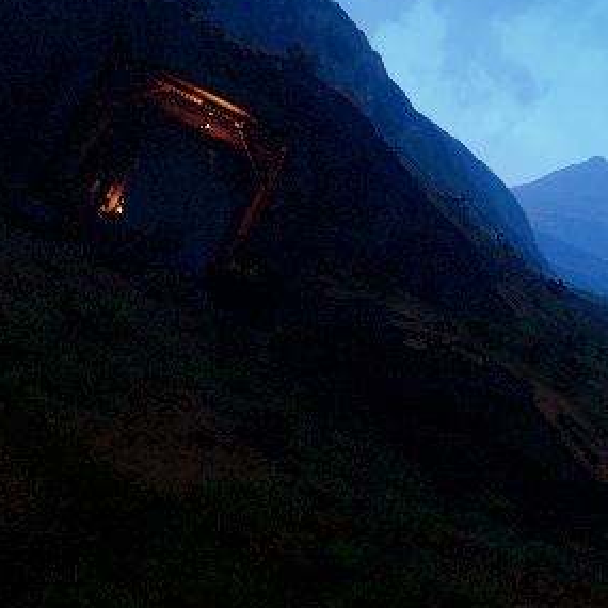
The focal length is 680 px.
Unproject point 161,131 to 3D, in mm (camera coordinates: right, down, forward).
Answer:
(-4951, -5859, 23101)

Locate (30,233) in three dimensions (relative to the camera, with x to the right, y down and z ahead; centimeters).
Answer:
(-601, -156, 1431)

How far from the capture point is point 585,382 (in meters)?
16.0

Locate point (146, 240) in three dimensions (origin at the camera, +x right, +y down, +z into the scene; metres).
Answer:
(-3.65, -1.46, 15.32)

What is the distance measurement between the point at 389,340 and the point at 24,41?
13.5 m

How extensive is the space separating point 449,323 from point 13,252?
836 cm

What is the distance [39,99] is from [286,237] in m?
7.80

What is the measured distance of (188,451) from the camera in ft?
18.2

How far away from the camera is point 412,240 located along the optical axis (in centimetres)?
2017

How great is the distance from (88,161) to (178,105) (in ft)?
9.62

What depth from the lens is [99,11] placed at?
20.0 metres

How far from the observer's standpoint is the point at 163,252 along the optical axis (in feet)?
76.6

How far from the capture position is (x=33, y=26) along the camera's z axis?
18.8 metres

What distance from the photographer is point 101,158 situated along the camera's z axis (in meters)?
18.7

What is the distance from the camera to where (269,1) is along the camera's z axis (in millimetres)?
49685

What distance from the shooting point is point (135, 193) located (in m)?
30.4

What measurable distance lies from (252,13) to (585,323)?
33034mm

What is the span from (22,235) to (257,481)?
10126 mm
